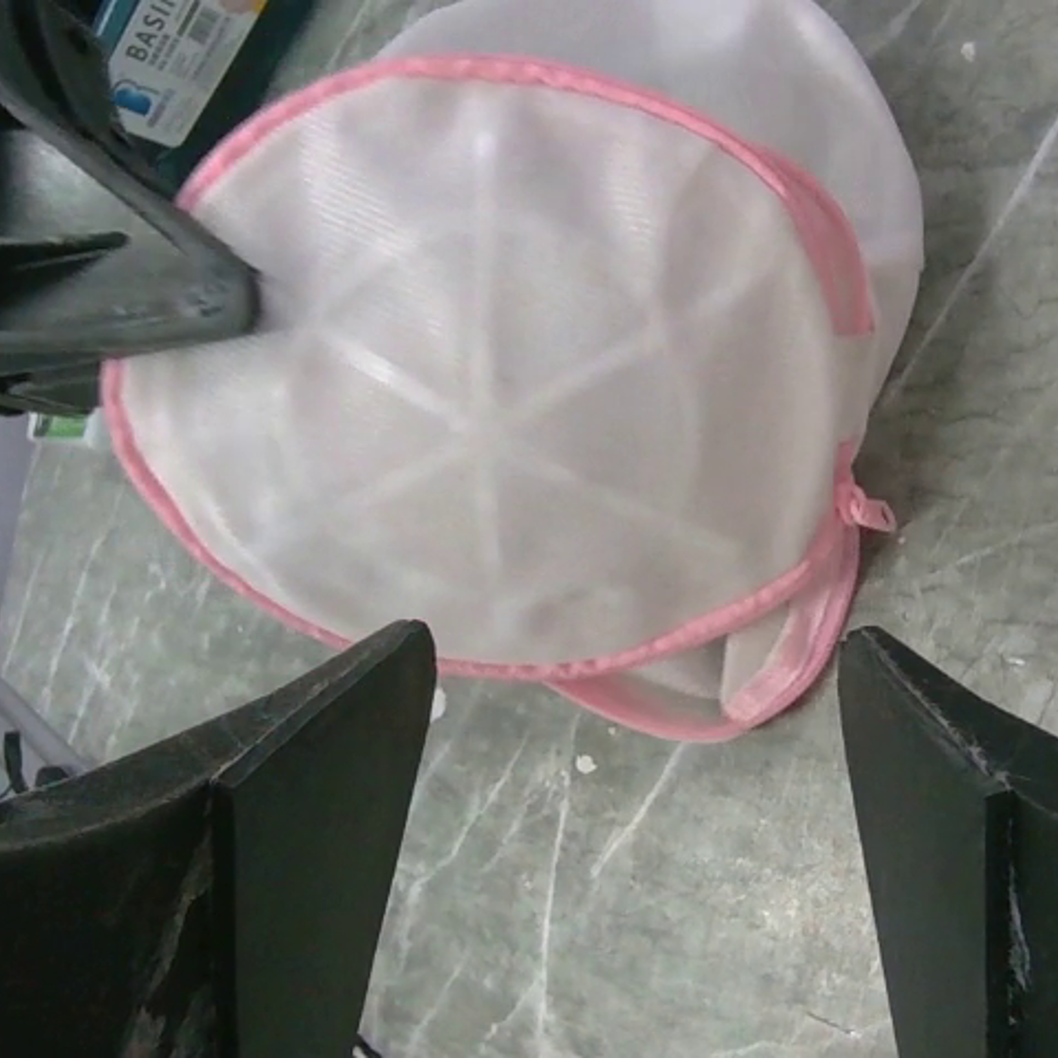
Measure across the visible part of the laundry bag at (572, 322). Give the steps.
Actual span ≈ 15.2 cm
Endpoints: (193, 215), (870, 406)
Span in pixels = √((870 - 193)² + (406 - 215)²) = 703 px
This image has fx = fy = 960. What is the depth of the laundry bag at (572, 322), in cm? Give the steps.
Depth = focal length × actual span / span in pixels = 960 × 15.2 / 703 = 20.8 cm
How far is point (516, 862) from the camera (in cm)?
31.0
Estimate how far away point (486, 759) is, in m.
0.325
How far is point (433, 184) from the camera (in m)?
0.198
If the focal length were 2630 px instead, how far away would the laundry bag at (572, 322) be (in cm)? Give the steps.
Depth = focal length × actual span / span in pixels = 2630 × 15.2 / 703 = 56.9 cm
